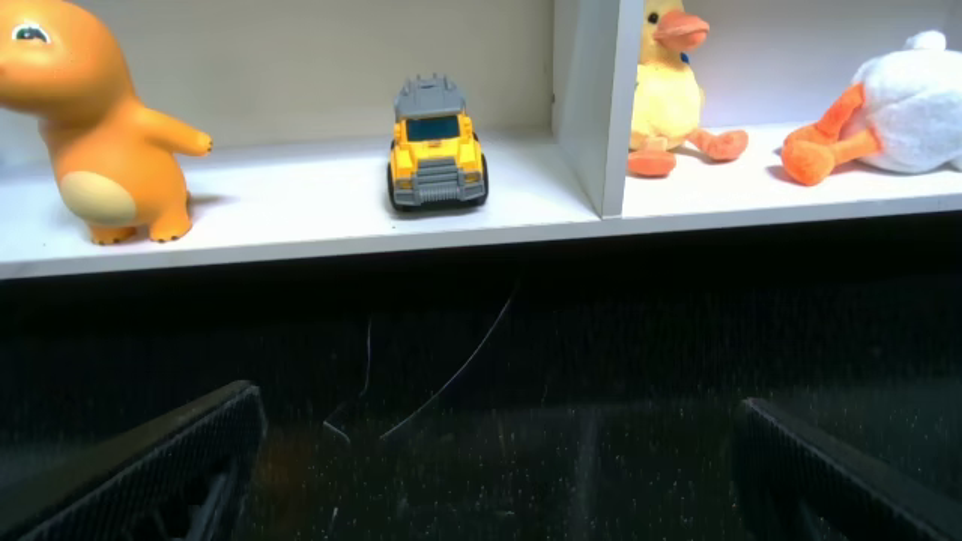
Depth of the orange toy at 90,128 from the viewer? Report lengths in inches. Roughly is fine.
Close to 11 in.
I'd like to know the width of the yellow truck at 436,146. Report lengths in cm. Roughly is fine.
I'd estimate 6 cm.
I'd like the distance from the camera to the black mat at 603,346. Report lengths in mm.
Approximately 341 mm.
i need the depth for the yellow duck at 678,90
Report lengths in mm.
Around 338 mm.
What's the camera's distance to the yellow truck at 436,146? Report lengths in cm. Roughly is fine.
Estimated at 31 cm.
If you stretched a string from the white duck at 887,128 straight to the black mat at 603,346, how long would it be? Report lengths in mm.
Looks like 223 mm.
